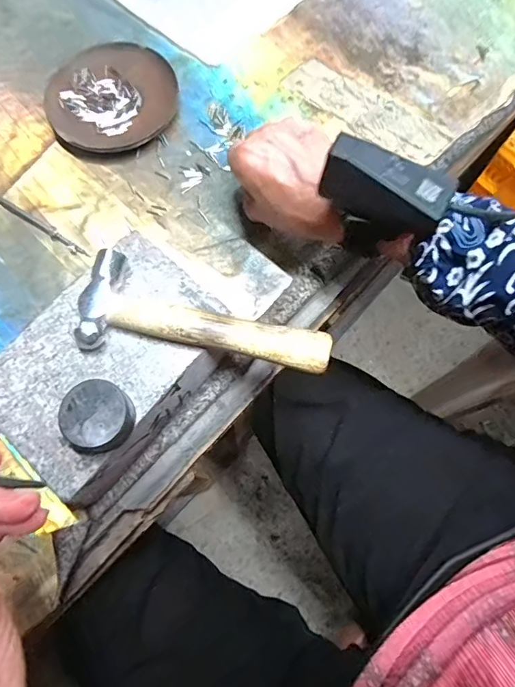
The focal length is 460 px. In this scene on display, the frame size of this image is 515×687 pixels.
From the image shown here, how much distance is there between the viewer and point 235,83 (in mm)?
417

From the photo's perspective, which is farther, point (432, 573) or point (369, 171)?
point (432, 573)

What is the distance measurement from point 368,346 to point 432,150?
0.557 metres

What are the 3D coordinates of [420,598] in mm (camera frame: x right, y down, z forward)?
(110, 173, 324)

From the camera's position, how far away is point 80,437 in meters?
0.243

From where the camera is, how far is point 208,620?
0.364 meters

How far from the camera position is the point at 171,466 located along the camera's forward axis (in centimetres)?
32.3

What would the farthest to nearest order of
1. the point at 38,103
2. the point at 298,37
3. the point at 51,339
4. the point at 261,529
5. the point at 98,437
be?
1. the point at 261,529
2. the point at 298,37
3. the point at 38,103
4. the point at 51,339
5. the point at 98,437

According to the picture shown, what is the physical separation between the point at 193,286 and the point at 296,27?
316 millimetres

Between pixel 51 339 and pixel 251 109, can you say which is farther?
pixel 251 109

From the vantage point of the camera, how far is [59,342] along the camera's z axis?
280 millimetres

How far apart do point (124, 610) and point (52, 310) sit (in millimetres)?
231

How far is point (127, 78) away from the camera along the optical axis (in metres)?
0.409

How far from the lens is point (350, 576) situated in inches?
16.10

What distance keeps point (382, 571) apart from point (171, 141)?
40.1 cm

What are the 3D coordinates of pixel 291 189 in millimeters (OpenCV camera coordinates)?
(22, -99, 296)

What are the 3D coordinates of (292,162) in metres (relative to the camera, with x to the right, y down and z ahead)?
(0.022, -0.117, 0.298)

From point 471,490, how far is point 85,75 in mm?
482

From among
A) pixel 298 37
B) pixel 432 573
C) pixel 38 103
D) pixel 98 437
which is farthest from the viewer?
pixel 298 37

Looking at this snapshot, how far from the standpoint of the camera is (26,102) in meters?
0.395

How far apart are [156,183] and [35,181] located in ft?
0.333

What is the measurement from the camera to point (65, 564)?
0.927 ft
